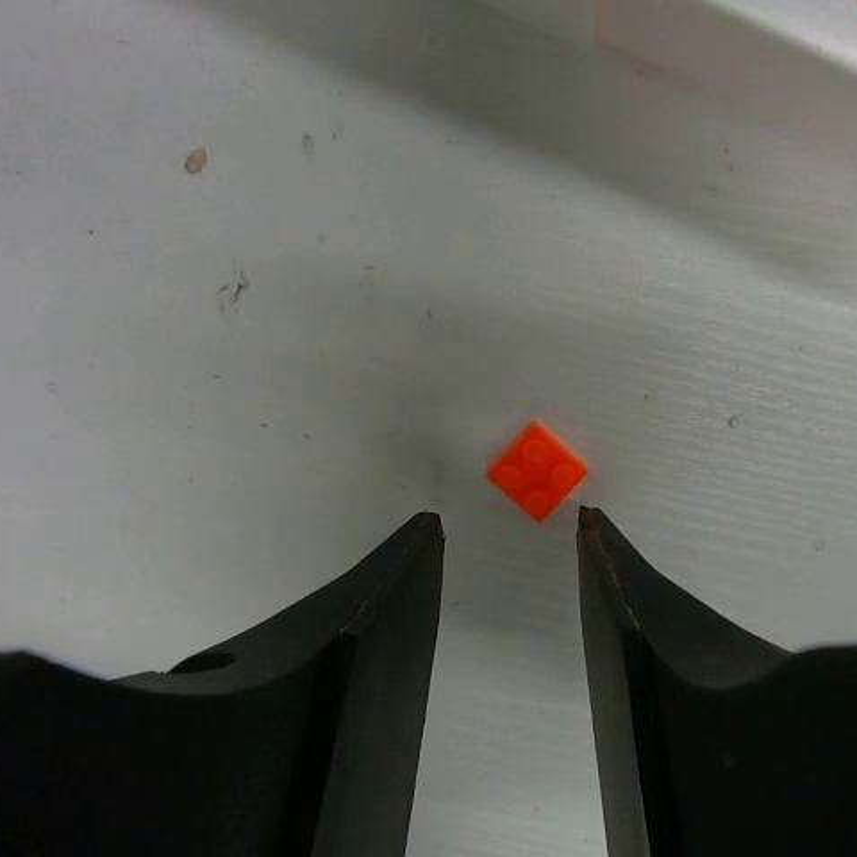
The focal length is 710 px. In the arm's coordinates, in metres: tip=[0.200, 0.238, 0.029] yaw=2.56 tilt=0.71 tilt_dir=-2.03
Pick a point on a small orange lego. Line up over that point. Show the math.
Small orange lego: pixel (536, 472)
Spot straight below the gripper: (513, 515)
Offset right in the image ≈ 0.006 m
Offset up in the image ≈ 0.010 m
Image right, in the arm's axes = (cos(yaw), sin(yaw)) = (cos(2.56), sin(2.56)) = (-0.836, 0.549)
Image up, in the arm's axes = (-sin(yaw), cos(yaw)) = (-0.549, -0.836)
Move = offset right × image right + offset up × image up = 0.006 × (-0.836, 0.549) + 0.010 × (-0.549, -0.836) = (-0.011, -0.005) m
Target = tip + move = (0.200, 0.238) + (-0.011, -0.005) = (0.189, 0.233) m
Length of the move = √((-0.011)² + (-0.005)²) = 0.012 m
Already lined up (within 0.02 m)? 0.012 < 0.02, so yes
